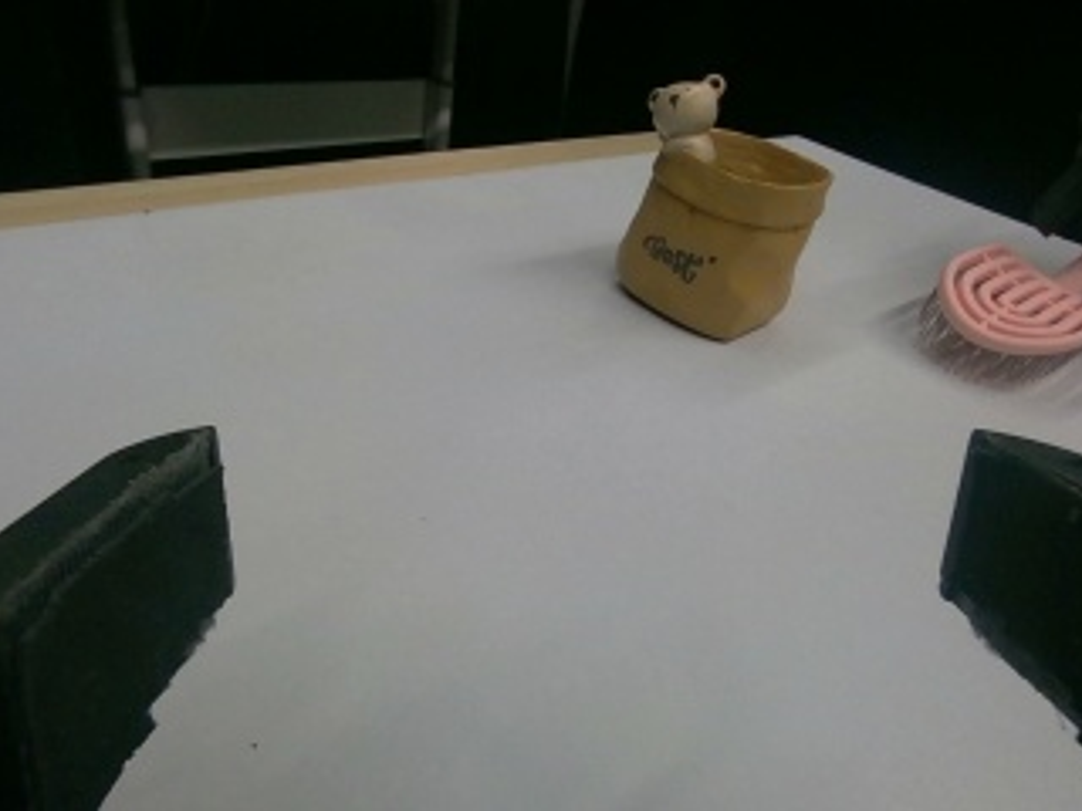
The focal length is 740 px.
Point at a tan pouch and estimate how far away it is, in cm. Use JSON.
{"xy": [728, 214], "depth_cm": 31.4}
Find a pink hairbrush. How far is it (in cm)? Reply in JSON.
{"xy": [1012, 319], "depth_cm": 35.1}
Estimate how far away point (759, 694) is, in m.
0.196
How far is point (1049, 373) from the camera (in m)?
0.377
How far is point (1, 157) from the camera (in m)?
1.215
